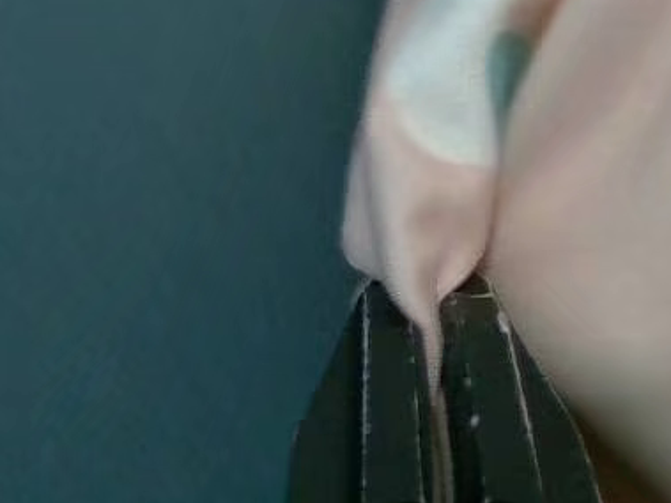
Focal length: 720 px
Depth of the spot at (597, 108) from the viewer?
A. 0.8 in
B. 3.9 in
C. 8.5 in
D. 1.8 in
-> B
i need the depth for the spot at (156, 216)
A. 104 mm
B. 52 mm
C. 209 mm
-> C
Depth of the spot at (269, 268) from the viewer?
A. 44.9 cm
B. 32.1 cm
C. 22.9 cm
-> C
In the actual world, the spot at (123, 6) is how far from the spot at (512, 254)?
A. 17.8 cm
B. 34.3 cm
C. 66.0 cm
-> A
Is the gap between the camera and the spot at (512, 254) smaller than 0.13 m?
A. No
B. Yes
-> B
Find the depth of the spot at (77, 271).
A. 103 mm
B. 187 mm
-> B
